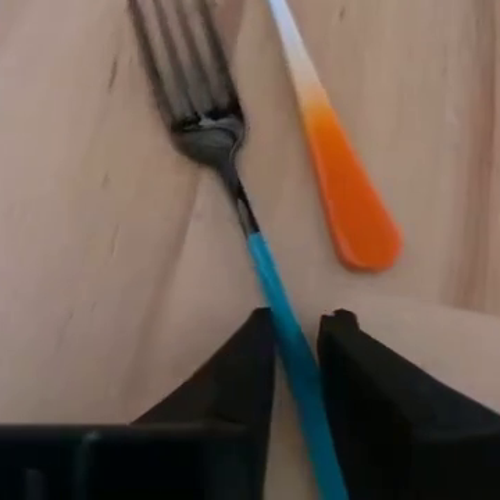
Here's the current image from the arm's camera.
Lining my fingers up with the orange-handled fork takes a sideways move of 1.4 cm right.
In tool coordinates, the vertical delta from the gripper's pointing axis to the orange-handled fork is 2.4 cm up.
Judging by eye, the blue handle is 9.6 cm from the camera.
